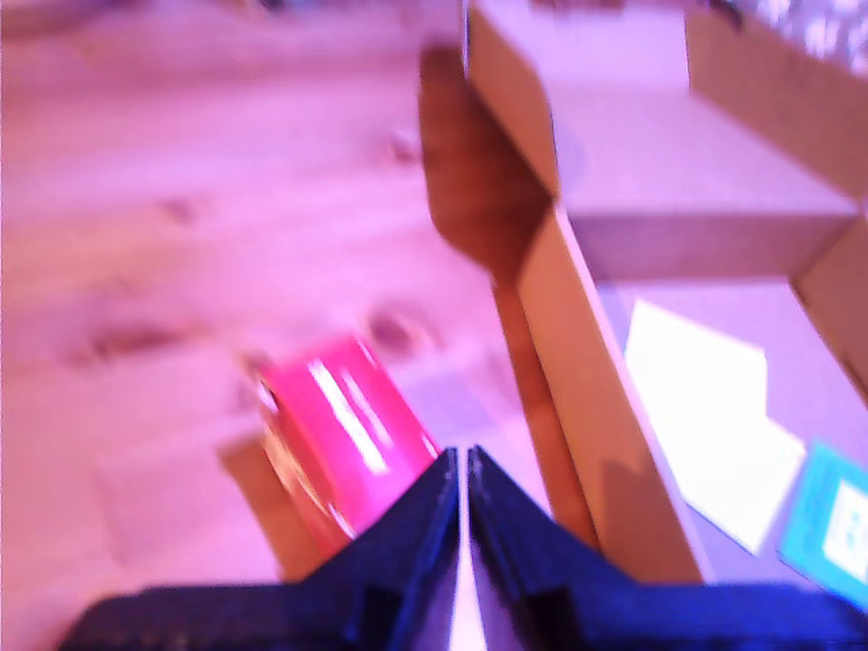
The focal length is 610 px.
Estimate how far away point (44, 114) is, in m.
0.371
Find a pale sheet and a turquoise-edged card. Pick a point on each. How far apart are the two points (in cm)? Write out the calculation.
Pale sheet: pixel (711, 429), depth ≈ 32.4 cm
Turquoise-edged card: pixel (833, 521), depth ≈ 30.4 cm
Difference in the image plane ≈ 6.7 cm
Depth difference = 32.4 − 30.4 = 2.0 cm
Straight-line distance = √(difference in the image plane² + depth difference²) = √(6.7² + 2.0²) = 7.0 cm
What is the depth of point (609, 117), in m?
0.406
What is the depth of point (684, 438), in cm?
31.8
